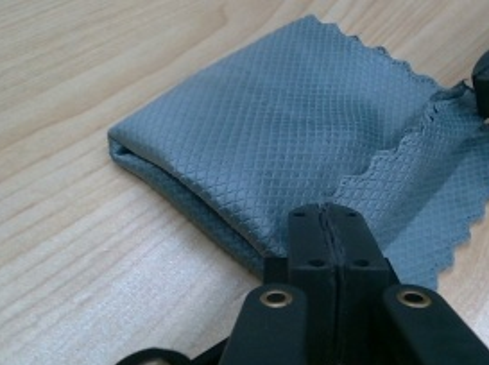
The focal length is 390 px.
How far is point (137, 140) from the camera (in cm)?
11.7
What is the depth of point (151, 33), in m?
0.182
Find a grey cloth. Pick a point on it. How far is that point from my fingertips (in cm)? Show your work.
Where the fingertips would meet: pixel (316, 240), depth ~ 11.4 cm
Grey cloth: pixel (307, 122), depth ~ 13.8 cm
Forward = object depth - fingertip depth = 13.8 - 11.4 = 2.4 cm
Right of the fingertips ~ -0.1 cm
Down from the fingertips ~ -4.0 cm
Total distance = sqrt(forward**2 + right**2 + down**2) = sqrt(2.4**2 + (-0.1)**2 + (-4.0)**2) = 4.7 cm
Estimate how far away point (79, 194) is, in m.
0.130
